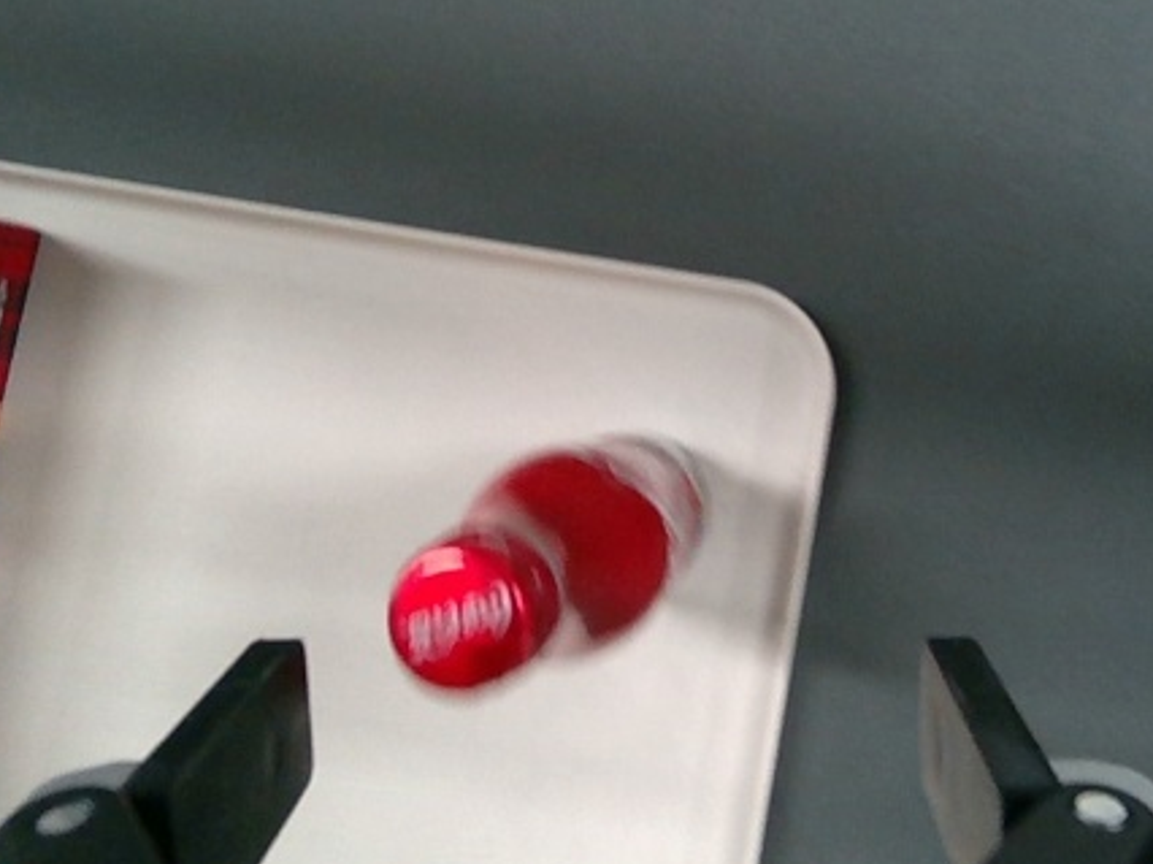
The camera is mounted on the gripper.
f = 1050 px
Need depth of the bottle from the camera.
About 0.233 m
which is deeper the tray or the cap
The tray
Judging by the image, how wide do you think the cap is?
About 0.031 m
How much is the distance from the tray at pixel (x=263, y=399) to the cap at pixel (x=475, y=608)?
About 0.219 m
